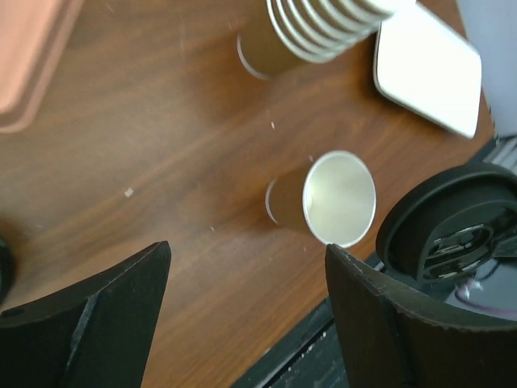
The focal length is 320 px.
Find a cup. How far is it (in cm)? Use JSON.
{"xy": [325, 200], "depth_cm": 34.6}
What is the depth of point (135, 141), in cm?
29.2
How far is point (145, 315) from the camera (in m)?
0.116
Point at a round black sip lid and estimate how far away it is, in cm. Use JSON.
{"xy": [444, 229], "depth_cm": 16.6}
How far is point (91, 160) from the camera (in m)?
0.274
